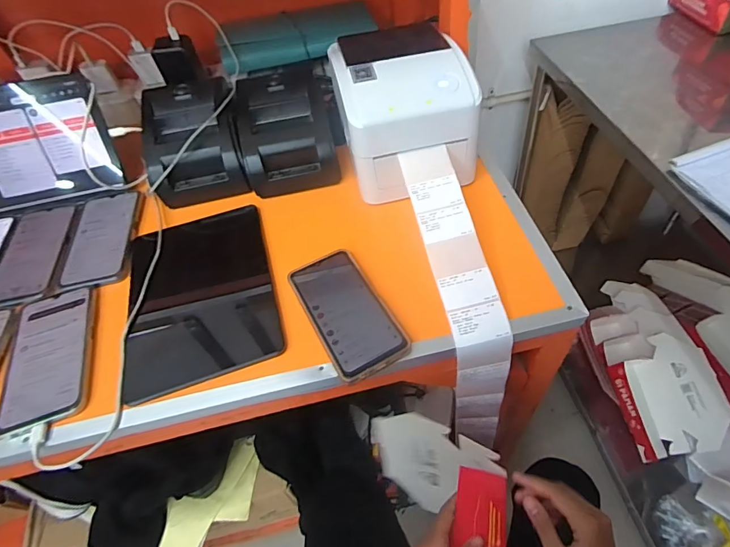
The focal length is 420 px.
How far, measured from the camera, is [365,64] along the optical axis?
518mm

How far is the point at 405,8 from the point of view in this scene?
0.788 meters

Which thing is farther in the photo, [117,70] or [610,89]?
[117,70]

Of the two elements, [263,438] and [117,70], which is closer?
[117,70]

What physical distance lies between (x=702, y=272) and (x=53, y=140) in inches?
55.62

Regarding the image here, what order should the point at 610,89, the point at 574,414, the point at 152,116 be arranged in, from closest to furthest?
the point at 152,116, the point at 610,89, the point at 574,414

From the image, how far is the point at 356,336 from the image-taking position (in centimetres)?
45.1

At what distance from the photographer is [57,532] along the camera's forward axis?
0.900m

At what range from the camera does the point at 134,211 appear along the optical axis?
647mm

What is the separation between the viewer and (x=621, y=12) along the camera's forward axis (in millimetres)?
887

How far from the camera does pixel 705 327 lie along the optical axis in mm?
1066

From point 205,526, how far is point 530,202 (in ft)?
3.591

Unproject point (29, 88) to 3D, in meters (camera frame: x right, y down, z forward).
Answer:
(-0.446, -0.249, 0.624)

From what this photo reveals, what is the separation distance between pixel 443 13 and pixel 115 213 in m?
0.545

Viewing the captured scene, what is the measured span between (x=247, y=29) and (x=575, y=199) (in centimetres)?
95.9

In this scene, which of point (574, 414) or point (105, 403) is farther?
point (574, 414)

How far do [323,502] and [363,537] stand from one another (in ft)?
0.386

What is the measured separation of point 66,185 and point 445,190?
56.0cm

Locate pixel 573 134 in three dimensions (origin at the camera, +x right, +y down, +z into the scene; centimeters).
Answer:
(48.9, -32.4, 92.7)

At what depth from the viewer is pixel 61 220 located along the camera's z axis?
0.644 metres

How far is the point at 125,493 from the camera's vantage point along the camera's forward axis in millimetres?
778

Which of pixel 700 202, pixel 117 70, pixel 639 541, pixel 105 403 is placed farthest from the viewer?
pixel 639 541

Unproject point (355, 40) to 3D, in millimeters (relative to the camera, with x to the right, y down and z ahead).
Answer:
(-9, -314, 569)
